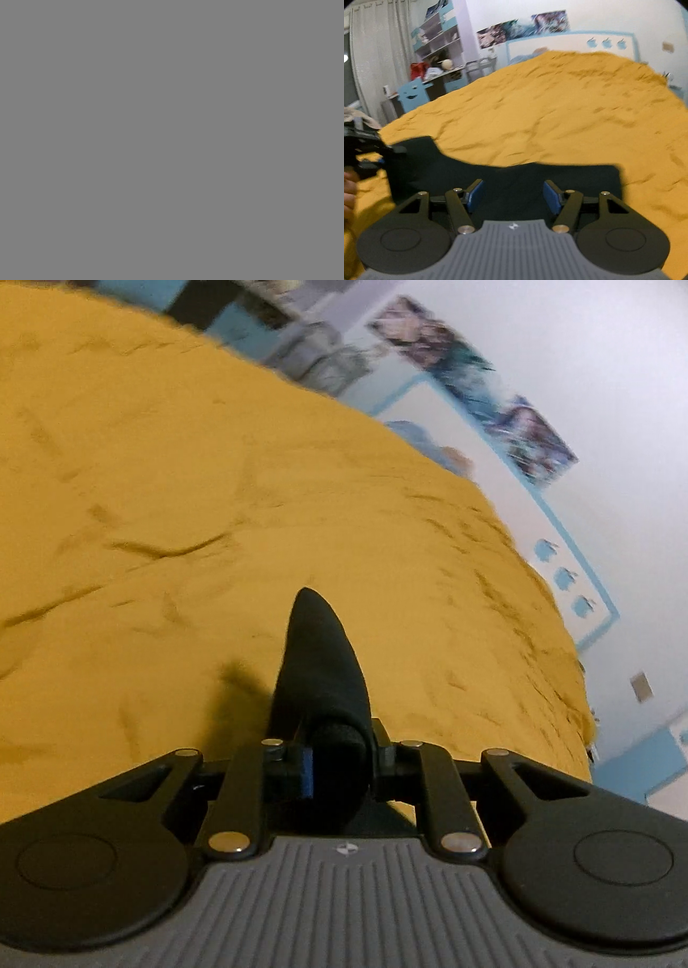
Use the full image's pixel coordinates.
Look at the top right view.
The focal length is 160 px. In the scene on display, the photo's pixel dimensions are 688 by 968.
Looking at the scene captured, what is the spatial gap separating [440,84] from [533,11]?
1.727m

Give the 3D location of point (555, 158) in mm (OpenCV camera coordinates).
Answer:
(78, 27, 304)

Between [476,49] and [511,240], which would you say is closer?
[511,240]

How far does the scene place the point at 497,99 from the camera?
30.76 inches

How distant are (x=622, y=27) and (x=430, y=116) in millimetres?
1967

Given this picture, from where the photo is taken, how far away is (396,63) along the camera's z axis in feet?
7.166

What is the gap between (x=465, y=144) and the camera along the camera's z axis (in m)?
0.428

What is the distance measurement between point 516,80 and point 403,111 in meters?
1.864

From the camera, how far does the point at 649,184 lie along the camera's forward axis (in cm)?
18.6

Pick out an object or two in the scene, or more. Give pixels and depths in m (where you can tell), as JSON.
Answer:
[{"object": "black pants", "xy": [507, 181]}, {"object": "yellow bed", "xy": [559, 112], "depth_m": 0.500}]

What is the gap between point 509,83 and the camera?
1.093 meters

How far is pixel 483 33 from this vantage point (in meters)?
1.914

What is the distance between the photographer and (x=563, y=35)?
146.8 cm

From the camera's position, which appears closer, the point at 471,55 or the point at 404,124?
the point at 404,124

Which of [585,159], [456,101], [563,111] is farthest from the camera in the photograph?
[456,101]

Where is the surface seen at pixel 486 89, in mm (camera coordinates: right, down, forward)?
(-177, -358, 1003)

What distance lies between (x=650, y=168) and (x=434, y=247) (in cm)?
31.6

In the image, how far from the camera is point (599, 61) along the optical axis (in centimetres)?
104.7
